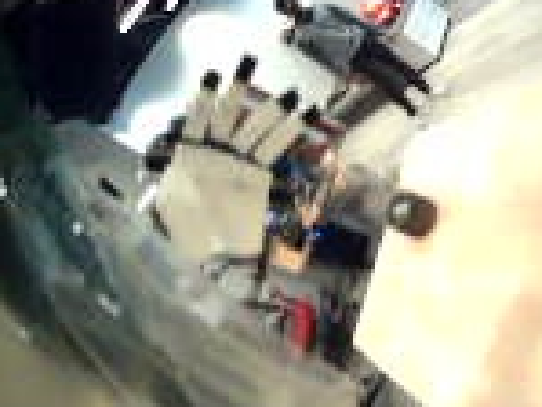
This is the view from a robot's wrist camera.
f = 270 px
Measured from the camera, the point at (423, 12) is 214 centimeters away.
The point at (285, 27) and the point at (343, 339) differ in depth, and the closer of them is the point at (343, 339).
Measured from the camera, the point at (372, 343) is 70 centimeters away.
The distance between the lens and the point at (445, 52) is 211 centimeters.
